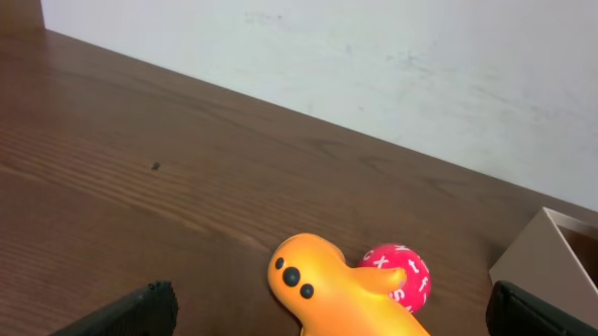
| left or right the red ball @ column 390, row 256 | Right. |
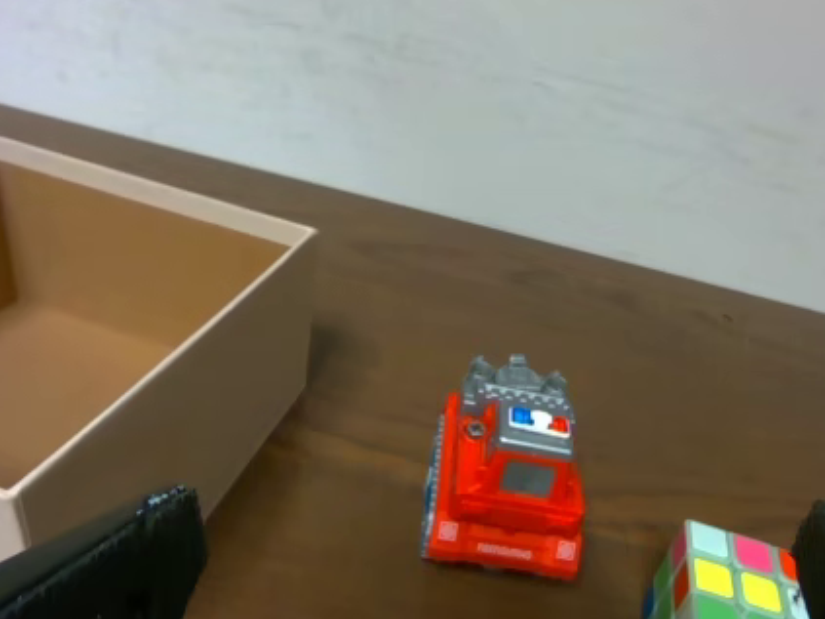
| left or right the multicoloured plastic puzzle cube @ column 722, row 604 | Right. |
